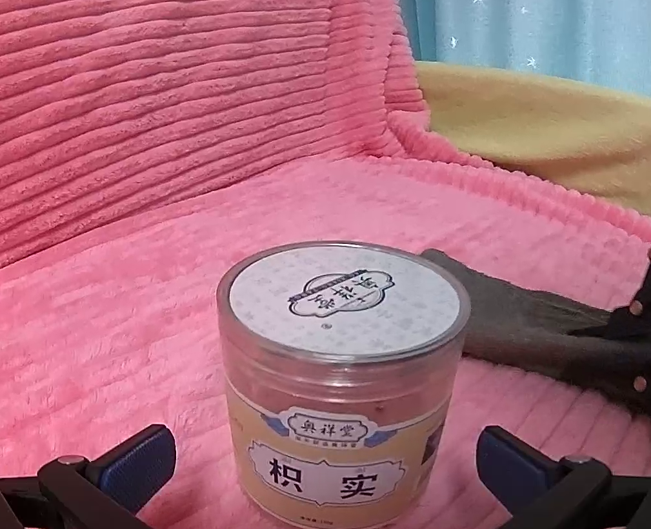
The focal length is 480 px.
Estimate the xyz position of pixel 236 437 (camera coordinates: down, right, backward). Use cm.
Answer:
(6.5, -3.4, -17.1)

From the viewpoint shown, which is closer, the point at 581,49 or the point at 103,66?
the point at 103,66

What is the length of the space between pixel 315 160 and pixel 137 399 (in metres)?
0.470

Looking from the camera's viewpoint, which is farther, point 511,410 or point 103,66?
point 103,66

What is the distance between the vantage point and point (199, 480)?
0.631 ft

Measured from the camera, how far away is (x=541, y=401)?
238 mm

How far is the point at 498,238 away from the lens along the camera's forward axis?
43.8 centimetres

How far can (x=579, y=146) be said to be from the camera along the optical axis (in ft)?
1.851

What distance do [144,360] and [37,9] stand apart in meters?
0.317

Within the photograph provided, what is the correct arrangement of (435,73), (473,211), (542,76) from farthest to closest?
(435,73)
(542,76)
(473,211)

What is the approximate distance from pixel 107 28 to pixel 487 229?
41.4 cm

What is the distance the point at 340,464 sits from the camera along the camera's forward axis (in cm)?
14.9

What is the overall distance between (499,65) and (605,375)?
2.068 ft

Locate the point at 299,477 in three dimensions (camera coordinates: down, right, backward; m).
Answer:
(0.073, -0.009, -0.155)

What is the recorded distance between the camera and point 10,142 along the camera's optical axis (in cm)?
33.5

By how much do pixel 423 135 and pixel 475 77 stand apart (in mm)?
117

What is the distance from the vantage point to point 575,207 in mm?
498

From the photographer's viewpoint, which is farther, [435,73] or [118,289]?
[435,73]

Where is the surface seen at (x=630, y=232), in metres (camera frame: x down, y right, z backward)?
(-0.045, 0.336, -0.457)

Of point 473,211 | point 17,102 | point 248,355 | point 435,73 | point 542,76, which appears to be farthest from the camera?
point 435,73

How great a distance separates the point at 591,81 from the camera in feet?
2.172

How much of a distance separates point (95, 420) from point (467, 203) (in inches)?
17.26

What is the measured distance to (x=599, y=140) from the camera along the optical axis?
21.41 inches
